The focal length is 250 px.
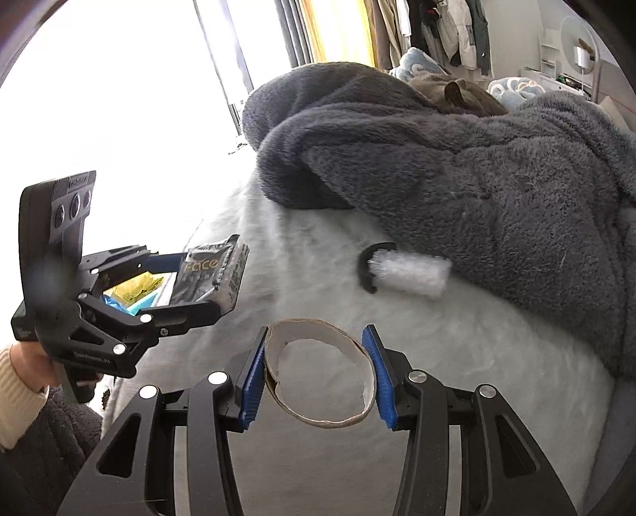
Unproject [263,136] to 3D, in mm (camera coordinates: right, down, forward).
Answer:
(-78, -189, 309)

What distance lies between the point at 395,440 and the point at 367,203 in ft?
0.611

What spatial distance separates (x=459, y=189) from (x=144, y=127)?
1.579m

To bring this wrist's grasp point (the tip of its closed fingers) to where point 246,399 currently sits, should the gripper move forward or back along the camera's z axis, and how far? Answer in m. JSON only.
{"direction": "back", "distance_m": 0.061}

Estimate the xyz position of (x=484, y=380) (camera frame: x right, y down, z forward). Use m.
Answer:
(0.116, 0.079, 0.128)

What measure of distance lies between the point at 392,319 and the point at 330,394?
0.073 m

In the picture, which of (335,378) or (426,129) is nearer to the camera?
(335,378)

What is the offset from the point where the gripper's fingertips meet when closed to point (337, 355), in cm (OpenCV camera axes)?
(1.3, 2.6, 3.6)

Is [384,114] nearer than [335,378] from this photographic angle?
No

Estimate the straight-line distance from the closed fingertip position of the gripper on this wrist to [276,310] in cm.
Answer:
7.8

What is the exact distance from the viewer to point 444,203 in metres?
0.175

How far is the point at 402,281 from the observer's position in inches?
7.26

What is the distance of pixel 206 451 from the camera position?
4.3cm

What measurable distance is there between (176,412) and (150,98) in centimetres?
171.8

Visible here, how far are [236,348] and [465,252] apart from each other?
0.197m

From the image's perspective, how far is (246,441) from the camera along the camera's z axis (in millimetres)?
126

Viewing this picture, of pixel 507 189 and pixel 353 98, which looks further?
pixel 353 98

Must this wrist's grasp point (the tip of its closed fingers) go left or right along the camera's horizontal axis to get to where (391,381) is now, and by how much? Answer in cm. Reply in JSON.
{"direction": "right", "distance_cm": 2.4}

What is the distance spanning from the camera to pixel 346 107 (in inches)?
8.63

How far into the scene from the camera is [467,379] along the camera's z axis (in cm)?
13.3

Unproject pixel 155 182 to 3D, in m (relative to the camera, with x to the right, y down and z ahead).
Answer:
(-0.957, -0.503, 1.147)

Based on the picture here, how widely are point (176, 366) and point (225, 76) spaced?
8.035 ft

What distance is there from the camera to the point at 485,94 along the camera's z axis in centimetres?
30.0

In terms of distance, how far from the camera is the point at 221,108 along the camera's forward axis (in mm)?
1753

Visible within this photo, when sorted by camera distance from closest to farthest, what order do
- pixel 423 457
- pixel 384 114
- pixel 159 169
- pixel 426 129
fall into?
1. pixel 423 457
2. pixel 426 129
3. pixel 384 114
4. pixel 159 169

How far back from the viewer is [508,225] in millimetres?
146

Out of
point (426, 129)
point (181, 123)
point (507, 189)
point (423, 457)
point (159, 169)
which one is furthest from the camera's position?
point (181, 123)
